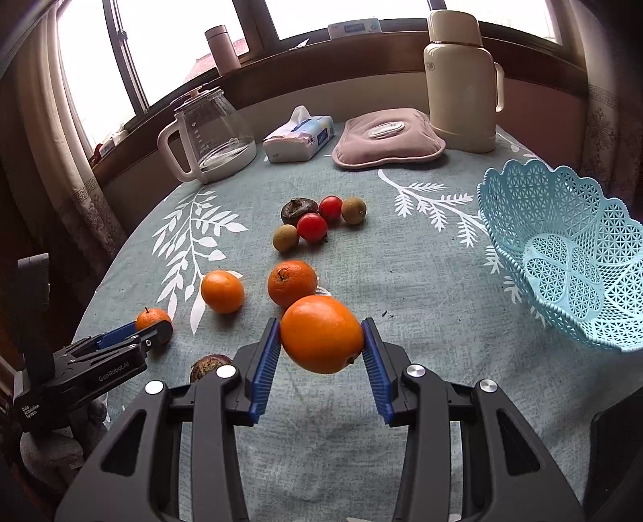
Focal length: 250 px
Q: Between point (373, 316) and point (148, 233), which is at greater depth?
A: Point (148, 233) is farther.
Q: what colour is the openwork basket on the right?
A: the basket is light blue.
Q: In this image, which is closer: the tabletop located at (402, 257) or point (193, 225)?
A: The tabletop located at (402, 257), it seems.
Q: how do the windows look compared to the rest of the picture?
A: the windows are very bright and mostly washed out, while the room is dimmer.
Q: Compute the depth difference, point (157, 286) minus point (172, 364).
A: Approximately 9.0 cm.
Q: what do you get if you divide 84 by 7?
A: 84 divided by 7 is 12.
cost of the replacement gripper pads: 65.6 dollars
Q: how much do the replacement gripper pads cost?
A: the replacement gripper pads cost 65.6 dollars.
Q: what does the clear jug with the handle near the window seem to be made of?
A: glass or clear plastic
